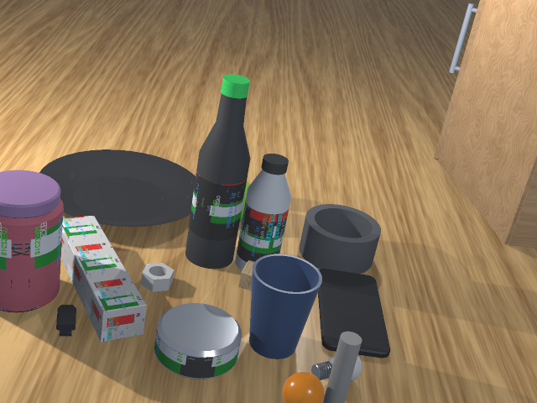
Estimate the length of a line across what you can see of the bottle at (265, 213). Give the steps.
Physical span ≈ 5.0 cm
Edge pixels: (244, 209), (286, 217)
Apparent span = sqrt((286 - 244)^2 + (217 - 209)^2) = 43 px
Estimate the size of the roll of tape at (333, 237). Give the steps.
Physical span ≈ 9.5 cm
Edge pixels: (302, 230), (376, 247)
Apparent span = sqrt((376 - 302)^2 + (247 - 230)^2) = 76 px
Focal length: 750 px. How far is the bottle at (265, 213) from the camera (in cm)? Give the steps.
Depth = focal length * physical span / apparent span = 750 * 5.0 / 43 = 87.2 cm
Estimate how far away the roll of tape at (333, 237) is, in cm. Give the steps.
Depth = focal length * physical span / apparent span = 750 * 9.5 / 76 = 93.8 cm
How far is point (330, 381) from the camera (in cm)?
71.2
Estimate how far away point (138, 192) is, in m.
1.04
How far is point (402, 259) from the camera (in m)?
1.01
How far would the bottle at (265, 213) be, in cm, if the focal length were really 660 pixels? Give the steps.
Depth = focal length * physical span / apparent span = 660 * 5.0 / 43 = 76.7 cm
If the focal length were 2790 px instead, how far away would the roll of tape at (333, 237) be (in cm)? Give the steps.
Depth = focal length * physical span / apparent span = 2790 * 9.5 / 76 = 348.8 cm
